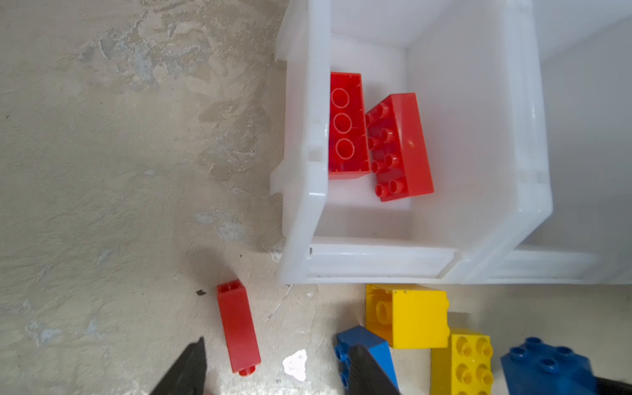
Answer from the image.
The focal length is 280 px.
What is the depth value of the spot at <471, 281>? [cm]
19.6
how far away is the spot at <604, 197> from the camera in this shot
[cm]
23.0
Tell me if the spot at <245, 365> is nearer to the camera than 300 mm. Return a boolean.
True
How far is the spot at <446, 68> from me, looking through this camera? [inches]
7.9
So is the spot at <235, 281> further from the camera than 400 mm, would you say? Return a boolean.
False
